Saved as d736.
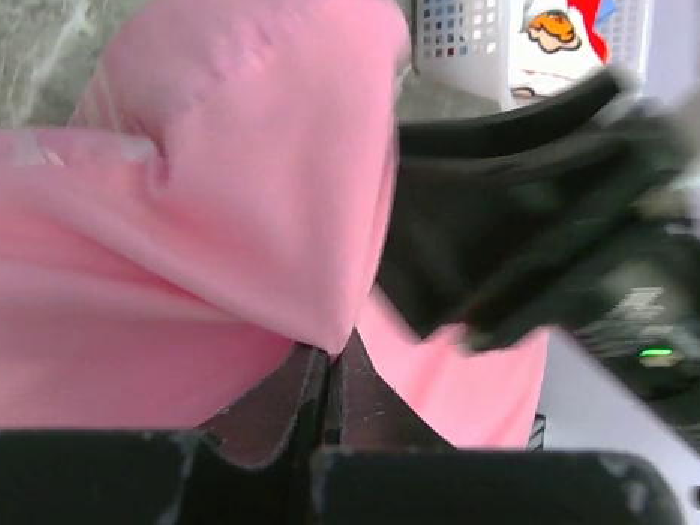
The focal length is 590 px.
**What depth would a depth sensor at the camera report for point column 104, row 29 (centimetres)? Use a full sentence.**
The z-distance from the camera to point column 104, row 29 is 30.5 cm.

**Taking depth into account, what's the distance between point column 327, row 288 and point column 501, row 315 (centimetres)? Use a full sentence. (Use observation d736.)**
As the crow flies, point column 327, row 288 to point column 501, row 315 is 7.5 cm.

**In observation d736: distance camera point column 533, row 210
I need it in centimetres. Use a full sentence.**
The depth of point column 533, row 210 is 17.6 cm.

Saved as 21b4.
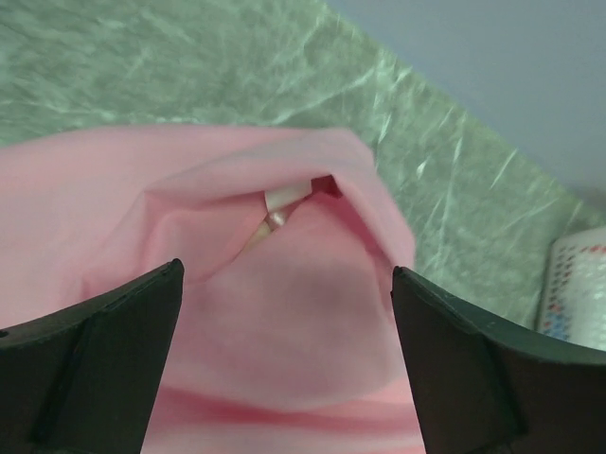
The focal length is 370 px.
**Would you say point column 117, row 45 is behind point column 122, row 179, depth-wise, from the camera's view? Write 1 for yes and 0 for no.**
1

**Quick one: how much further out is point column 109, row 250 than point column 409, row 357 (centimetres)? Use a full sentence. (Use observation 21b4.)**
Point column 109, row 250 is farther from the camera than point column 409, row 357 by 9.5 cm.

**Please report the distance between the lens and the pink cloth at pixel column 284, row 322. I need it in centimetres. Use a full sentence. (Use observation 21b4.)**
The distance between the camera and the pink cloth at pixel column 284, row 322 comes out to 23.2 cm.

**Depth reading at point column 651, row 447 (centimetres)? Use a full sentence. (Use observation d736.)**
Looking through the camera, point column 651, row 447 is about 77.5 cm away.

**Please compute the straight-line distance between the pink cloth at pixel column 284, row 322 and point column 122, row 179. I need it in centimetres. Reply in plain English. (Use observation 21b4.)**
Straight-line distance, the pink cloth at pixel column 284, row 322 to point column 122, row 179: 13.5 cm.

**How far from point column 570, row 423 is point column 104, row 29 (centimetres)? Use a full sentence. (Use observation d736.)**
Point column 104, row 29 and point column 570, row 423 sit about 78.9 cm from each other.

